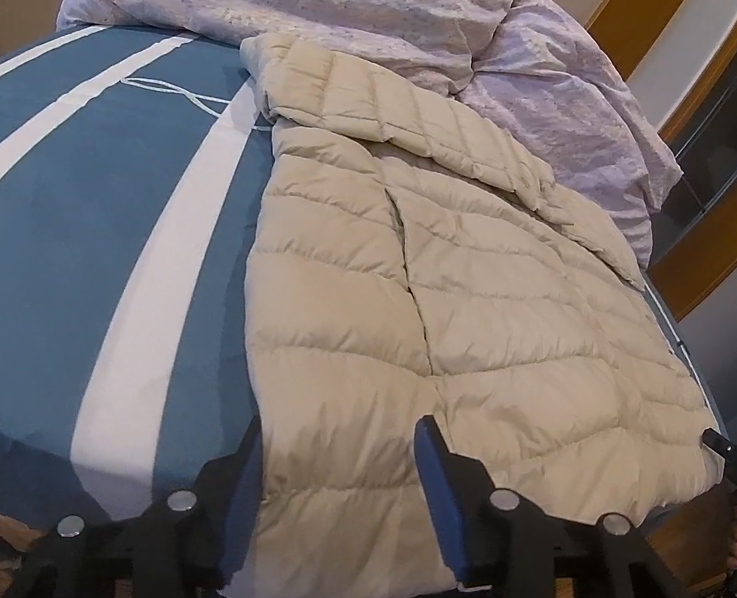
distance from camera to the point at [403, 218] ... 22 cm
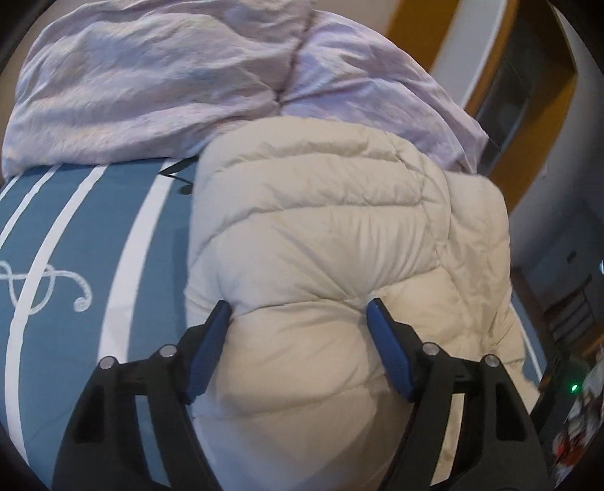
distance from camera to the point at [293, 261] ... 11 cm
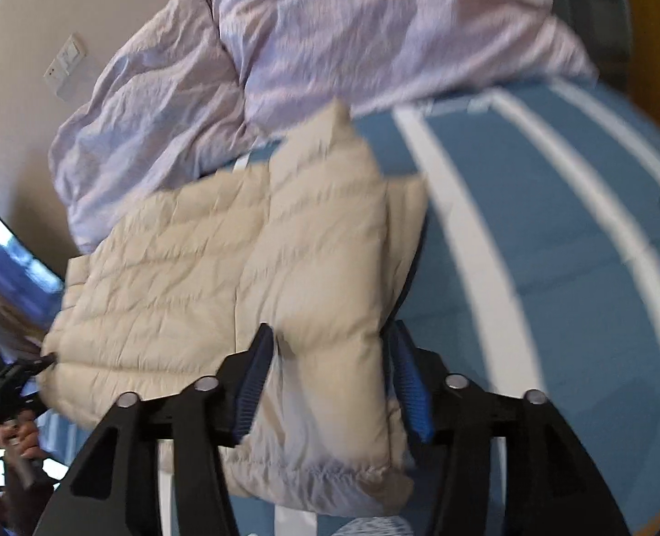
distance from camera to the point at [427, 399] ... 7 cm
